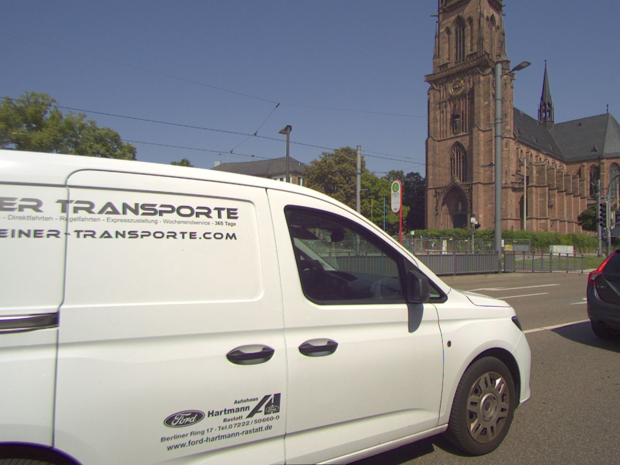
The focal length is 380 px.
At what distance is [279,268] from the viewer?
3110mm

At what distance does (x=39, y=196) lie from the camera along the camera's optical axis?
1.56 m

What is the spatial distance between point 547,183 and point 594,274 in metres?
79.4

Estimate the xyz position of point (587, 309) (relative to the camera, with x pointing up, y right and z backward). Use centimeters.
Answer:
(-104, 392, -530)

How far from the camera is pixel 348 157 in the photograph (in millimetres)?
71473

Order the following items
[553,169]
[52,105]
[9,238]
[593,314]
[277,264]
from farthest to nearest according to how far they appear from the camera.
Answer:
[553,169]
[593,314]
[277,264]
[52,105]
[9,238]

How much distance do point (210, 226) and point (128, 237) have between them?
1.12 feet

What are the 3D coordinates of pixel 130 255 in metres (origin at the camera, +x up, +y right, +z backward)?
(-0.10, -0.77, -1.67)

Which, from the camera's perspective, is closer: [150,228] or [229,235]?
[150,228]

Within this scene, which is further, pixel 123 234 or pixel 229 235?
pixel 229 235

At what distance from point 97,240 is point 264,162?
2.83 ft

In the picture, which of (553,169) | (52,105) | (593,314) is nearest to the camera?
(52,105)

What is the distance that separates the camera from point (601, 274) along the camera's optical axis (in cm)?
531

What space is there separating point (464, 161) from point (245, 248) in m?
74.1

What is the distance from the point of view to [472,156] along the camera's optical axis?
217 feet

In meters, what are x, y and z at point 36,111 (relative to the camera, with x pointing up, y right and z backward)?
(0.47, -1.11, -1.58)

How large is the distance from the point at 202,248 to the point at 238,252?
0.17m

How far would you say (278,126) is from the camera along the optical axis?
2.07m

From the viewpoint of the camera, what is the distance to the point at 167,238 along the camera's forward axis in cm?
174

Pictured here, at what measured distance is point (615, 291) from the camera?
512 cm

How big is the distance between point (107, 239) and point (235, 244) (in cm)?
53

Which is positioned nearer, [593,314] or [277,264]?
[277,264]

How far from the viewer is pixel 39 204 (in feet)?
5.11
